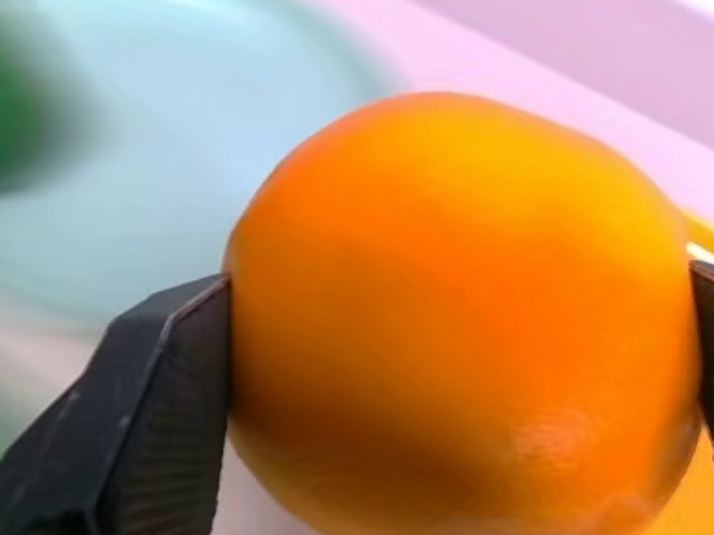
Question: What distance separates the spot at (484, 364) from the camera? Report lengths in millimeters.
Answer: 79 mm.

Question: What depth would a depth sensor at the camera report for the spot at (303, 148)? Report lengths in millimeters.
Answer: 101 mm.

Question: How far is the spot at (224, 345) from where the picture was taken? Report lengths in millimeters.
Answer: 92 mm.

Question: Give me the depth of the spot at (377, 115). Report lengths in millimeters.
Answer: 98 mm.

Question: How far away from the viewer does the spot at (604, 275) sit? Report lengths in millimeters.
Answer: 84 mm.

